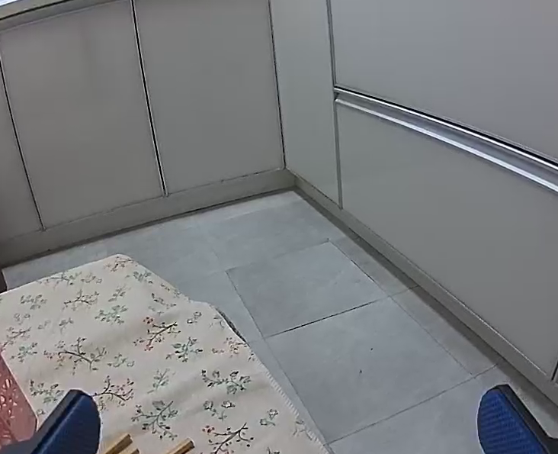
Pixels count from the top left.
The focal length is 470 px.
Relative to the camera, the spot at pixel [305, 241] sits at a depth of 1.28 metres.
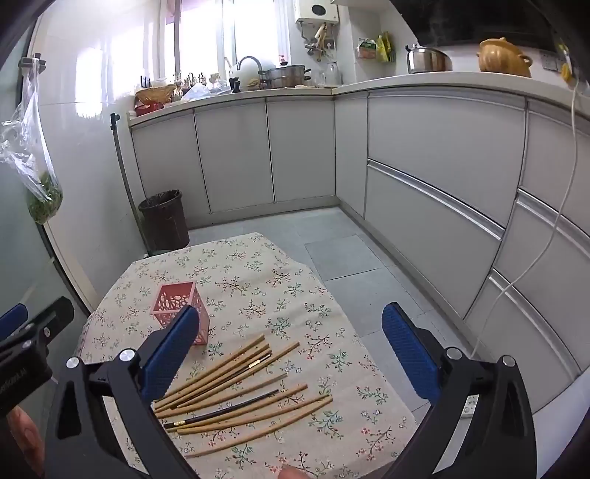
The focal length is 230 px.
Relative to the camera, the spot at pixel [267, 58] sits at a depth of 1.25 metres.
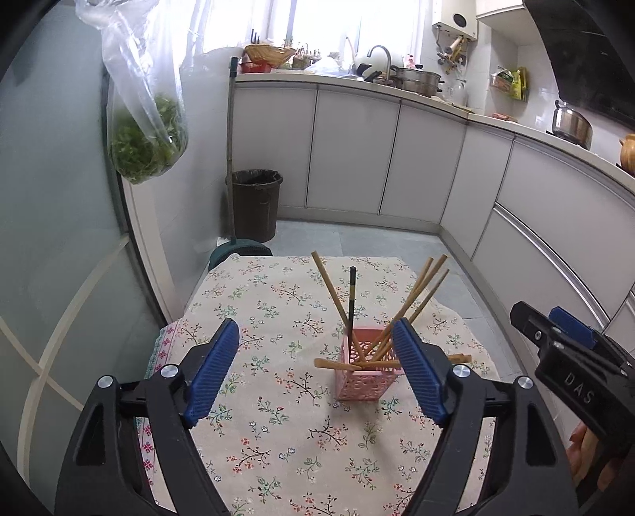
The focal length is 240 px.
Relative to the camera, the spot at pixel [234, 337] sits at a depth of 0.11 metres.
